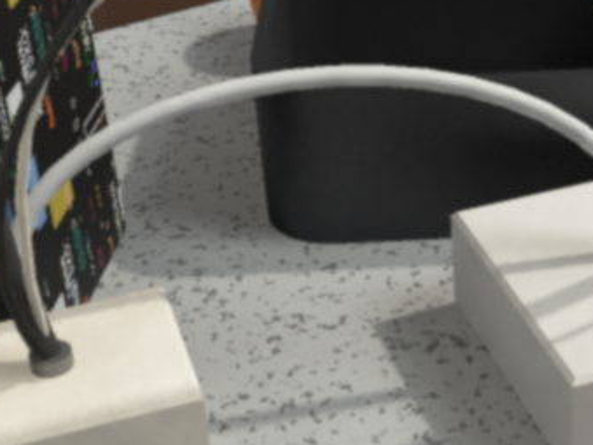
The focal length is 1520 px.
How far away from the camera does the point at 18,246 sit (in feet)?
1.498

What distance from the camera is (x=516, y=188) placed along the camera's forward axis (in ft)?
1.911

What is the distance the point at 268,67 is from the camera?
58.3 cm

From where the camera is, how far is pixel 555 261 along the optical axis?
19.90 inches

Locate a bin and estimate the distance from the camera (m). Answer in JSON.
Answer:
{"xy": [459, 25], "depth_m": 0.702}

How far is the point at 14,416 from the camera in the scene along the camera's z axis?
444 mm

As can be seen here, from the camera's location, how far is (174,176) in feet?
2.159
